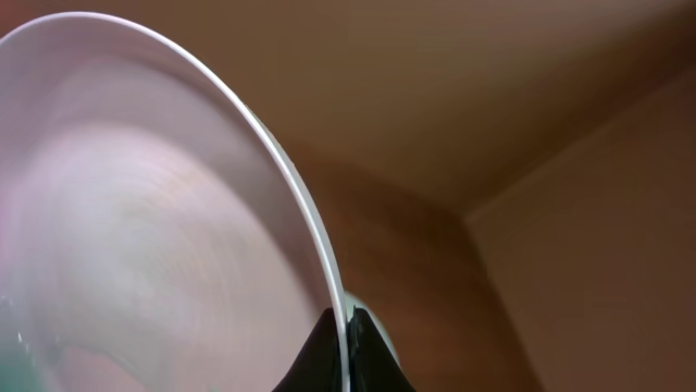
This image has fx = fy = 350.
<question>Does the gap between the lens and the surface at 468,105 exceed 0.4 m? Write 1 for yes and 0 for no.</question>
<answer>1</answer>
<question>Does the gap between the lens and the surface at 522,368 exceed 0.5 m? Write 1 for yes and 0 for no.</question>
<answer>1</answer>
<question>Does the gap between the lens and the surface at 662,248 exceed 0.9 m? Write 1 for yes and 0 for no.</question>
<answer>0</answer>
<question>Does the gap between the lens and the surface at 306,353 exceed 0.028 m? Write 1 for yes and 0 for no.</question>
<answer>1</answer>
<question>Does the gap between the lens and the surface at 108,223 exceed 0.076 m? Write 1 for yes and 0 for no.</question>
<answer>1</answer>
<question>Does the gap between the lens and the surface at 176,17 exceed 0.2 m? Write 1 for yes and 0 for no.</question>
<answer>1</answer>
